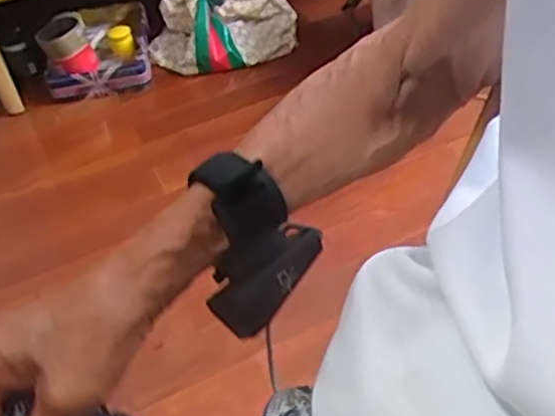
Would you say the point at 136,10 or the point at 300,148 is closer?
the point at 300,148

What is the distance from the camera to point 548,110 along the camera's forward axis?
7.47 inches

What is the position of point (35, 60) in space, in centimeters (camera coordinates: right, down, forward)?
(-50.5, -30.8, 142.6)

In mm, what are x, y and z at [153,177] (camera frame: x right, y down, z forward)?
(-203, -50, 1109)

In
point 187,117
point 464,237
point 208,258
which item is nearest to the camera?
point 464,237

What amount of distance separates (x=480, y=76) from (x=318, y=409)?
0.19 metres

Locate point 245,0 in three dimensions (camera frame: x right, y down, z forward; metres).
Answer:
(-0.063, -0.418, 1.346)

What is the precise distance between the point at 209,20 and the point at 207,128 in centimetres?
23.9

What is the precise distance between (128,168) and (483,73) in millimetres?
880

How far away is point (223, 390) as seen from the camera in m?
0.83

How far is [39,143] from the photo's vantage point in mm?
1267

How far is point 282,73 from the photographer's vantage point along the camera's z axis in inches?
53.73

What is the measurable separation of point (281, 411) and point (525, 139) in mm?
157

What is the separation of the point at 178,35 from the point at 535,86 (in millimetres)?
1258

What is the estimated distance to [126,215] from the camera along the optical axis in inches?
42.95

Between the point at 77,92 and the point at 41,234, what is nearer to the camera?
the point at 41,234

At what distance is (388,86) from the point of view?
13.65 inches

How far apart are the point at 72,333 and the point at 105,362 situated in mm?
18

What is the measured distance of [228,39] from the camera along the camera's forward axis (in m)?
1.33

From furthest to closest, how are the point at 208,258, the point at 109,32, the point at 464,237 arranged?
the point at 109,32, the point at 208,258, the point at 464,237

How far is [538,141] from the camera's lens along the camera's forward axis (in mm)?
195

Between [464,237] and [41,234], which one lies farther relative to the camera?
[41,234]

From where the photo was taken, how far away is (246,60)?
4.458 feet
